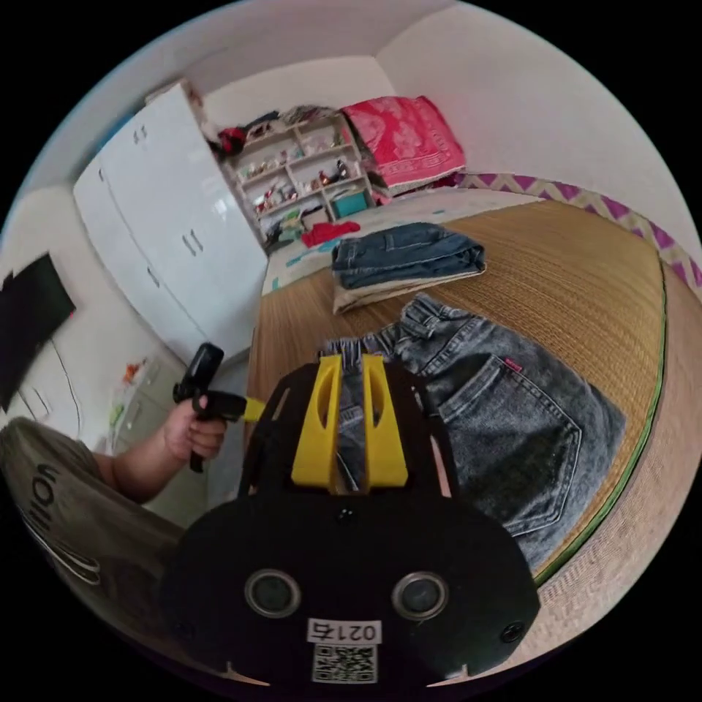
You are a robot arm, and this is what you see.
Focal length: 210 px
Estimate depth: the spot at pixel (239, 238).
Around 5.0 ft.
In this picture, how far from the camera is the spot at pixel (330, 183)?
Roughly 6.4 ft.
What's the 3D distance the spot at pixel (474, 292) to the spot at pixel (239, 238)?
roughly 6.4 ft
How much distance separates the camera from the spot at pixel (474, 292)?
The camera is 1.6 ft from the spot at pixel (474, 292).
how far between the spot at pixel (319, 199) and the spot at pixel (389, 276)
Best guess: 7.6 ft.
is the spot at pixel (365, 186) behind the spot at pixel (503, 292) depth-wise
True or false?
true
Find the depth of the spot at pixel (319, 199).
The camera is 6.8 ft from the spot at pixel (319, 199).
